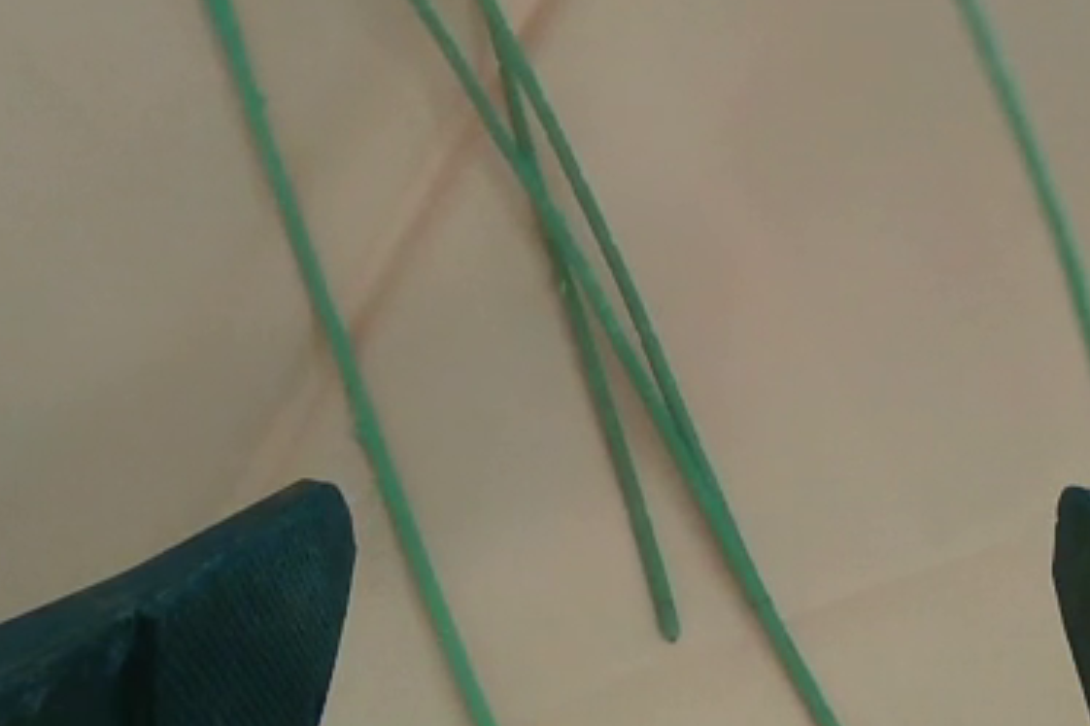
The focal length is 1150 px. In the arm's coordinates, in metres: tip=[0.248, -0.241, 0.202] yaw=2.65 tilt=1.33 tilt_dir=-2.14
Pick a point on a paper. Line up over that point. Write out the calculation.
Paper: at (42, 354)
Where the gripper would land: (512, 716)
Offset right in the image ~ -0.138 m
Offset up in the image ~ 0.090 m
Image right, in the arm's axes = (cos(yaw), sin(yaw)) = (cos(2.65), sin(2.65)) = (-0.882, 0.472)
Image up, in the arm's axes = (-sin(yaw), cos(yaw)) = (-0.472, -0.882)
Move = offset right * image right + offset up * image up = -0.138 * (-0.882, 0.472) + 0.090 * (-0.472, -0.882) = (0.079, -0.145) m
New position = tip + move = (0.248, -0.241) + (0.079, -0.145) = (0.327, -0.386) m
Length of the move = sqrt(0.079**2 + (-0.145)**2) = 0.165 m
Already lined up (within 0.02 m)? 0.165 >= 0.02, so no
